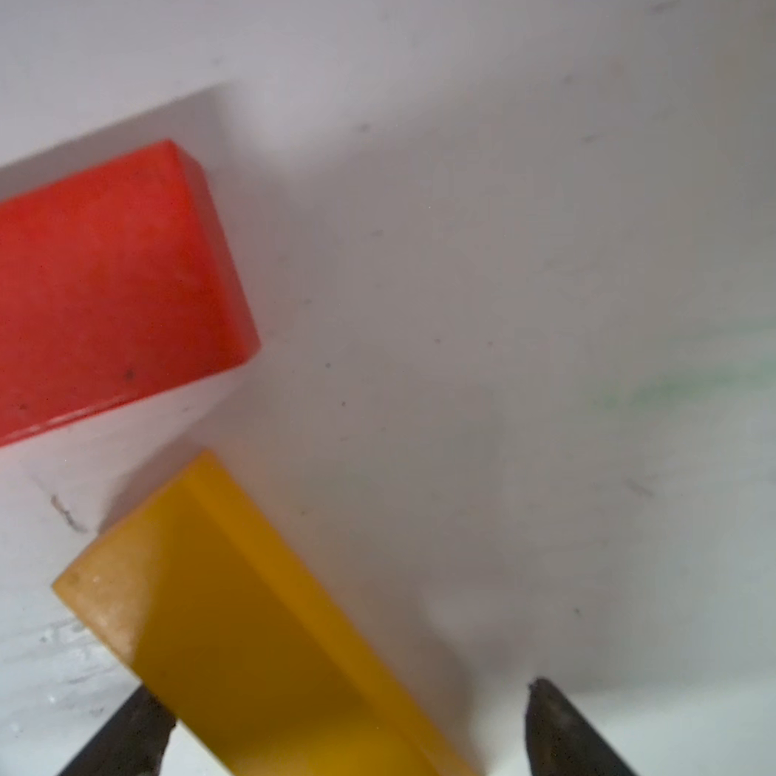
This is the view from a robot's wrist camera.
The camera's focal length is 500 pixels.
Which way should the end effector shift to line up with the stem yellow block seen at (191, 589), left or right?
left

